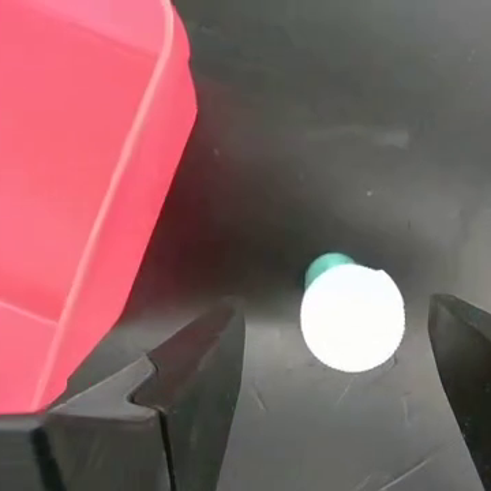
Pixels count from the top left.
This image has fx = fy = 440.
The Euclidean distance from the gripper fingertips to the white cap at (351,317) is 6 mm.
